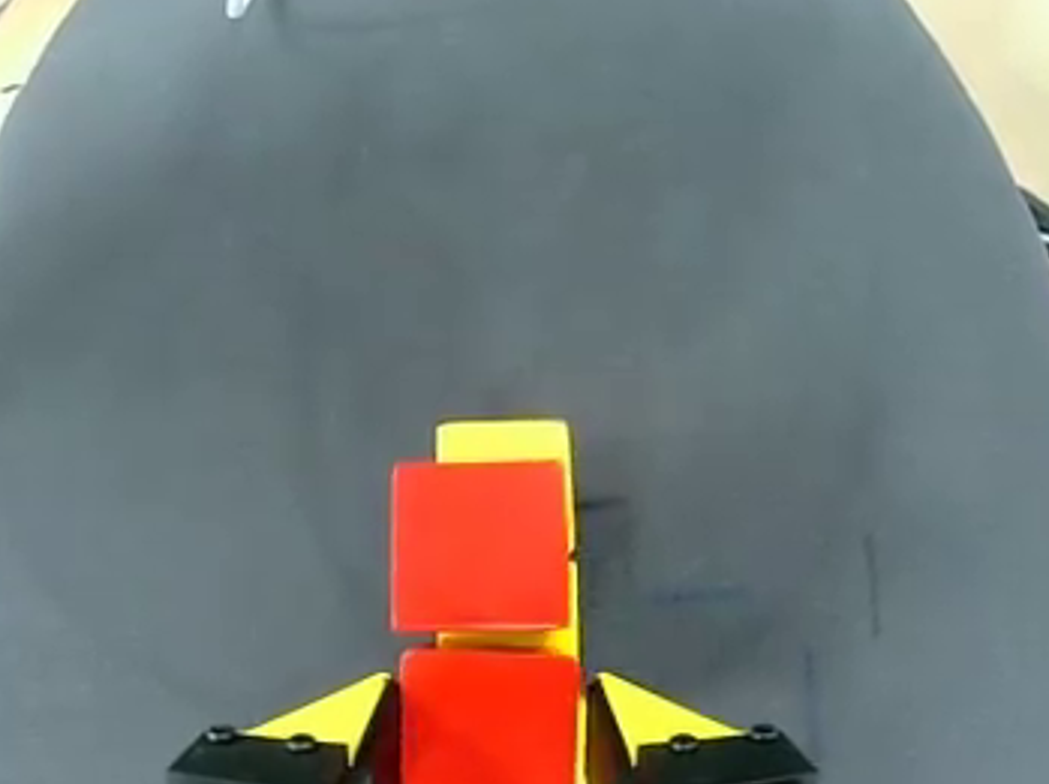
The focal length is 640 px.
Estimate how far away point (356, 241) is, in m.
0.262
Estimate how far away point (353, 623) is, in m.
0.219
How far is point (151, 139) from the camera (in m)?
0.286
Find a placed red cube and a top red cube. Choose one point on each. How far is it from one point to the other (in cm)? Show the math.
Placed red cube: at (485, 713), depth ≈ 11.3 cm
Top red cube: at (479, 533), depth ≈ 10.9 cm
Difference in the image plane ≈ 3.6 cm
Depth difference = 11.3 - 10.9 = 0.4 cm
Total distance = √(difference in the image plane² + depth difference²) = √(3.6² + 0.4²) = 3.6 cm
